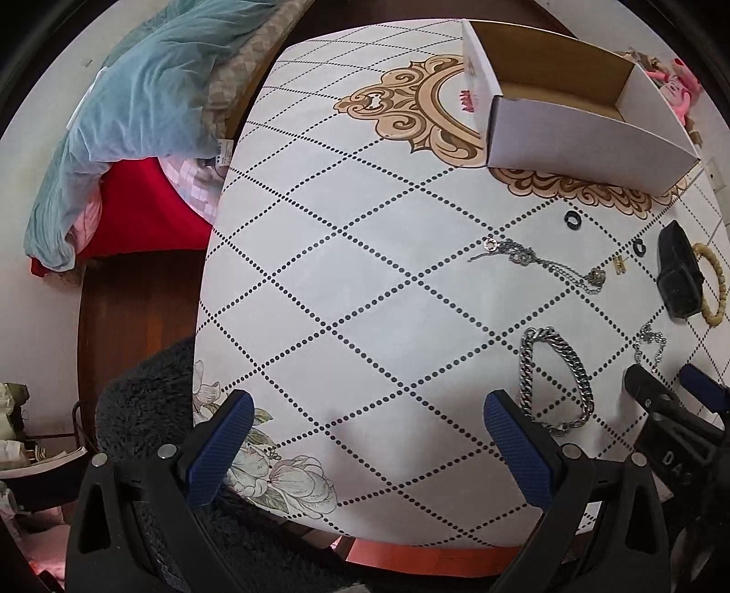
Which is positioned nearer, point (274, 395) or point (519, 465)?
point (519, 465)

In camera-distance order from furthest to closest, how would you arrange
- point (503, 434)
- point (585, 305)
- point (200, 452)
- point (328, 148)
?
point (328, 148) → point (585, 305) → point (503, 434) → point (200, 452)

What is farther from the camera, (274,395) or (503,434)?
(274,395)

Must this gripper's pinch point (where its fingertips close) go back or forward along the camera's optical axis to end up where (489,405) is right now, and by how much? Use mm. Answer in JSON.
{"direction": "back", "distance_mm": 23}

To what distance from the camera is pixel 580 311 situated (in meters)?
0.143

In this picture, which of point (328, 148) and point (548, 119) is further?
point (328, 148)

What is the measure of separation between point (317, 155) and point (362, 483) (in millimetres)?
253

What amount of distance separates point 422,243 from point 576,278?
0.356 feet

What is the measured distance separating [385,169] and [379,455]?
201mm

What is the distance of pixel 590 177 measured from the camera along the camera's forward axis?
0.474ft

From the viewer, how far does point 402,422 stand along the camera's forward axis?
0.534ft

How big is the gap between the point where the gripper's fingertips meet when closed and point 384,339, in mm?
47

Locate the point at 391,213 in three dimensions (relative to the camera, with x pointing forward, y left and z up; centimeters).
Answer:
(18.4, -1.7, 6.6)

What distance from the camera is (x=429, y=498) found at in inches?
5.89

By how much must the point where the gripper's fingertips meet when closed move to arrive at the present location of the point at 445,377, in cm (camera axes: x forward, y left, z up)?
(3.0, -4.7, -0.6)

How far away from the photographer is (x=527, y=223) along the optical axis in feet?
0.524

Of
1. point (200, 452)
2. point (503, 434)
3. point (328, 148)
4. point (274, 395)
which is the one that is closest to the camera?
point (200, 452)

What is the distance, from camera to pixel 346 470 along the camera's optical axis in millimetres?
166

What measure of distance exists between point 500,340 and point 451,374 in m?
0.037

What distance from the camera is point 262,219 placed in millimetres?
211

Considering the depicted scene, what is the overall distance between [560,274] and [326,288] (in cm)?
15.8

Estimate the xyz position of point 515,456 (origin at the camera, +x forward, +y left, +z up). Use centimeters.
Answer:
(7.8, -5.2, -5.1)

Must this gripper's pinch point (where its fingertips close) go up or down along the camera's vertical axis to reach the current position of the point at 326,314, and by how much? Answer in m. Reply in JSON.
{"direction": "up", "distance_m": 0.032}

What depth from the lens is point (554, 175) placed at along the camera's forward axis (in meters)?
0.157

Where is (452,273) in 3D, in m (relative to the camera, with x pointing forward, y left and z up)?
(0.169, -0.053, 0.023)

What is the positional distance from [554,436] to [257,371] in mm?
211

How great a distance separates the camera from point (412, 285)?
0.174 metres
